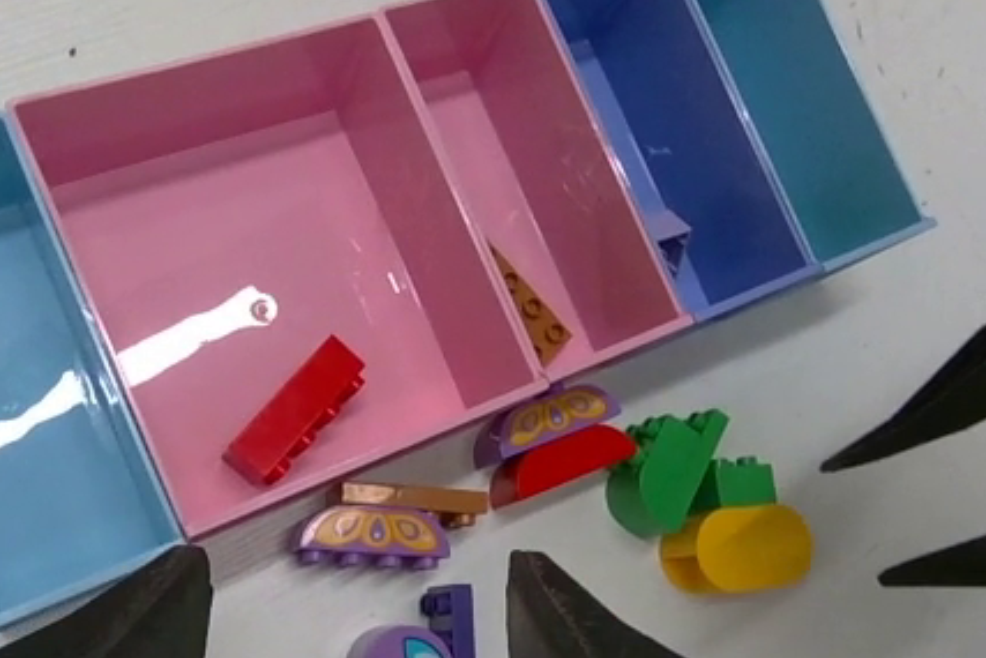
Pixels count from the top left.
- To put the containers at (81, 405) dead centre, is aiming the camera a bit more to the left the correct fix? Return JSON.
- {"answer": "yes"}
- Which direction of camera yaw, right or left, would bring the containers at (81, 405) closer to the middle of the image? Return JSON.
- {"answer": "left"}
